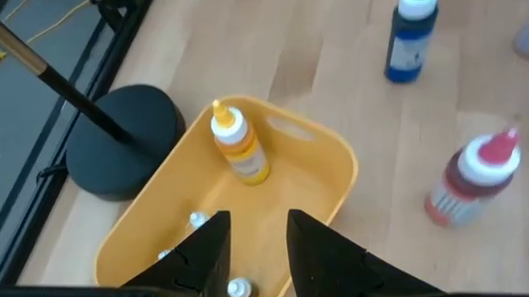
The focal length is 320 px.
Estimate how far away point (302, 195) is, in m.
0.311
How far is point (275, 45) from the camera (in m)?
0.406
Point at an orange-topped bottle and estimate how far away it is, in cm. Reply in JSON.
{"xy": [238, 150], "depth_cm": 26.8}
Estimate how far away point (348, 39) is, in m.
0.375
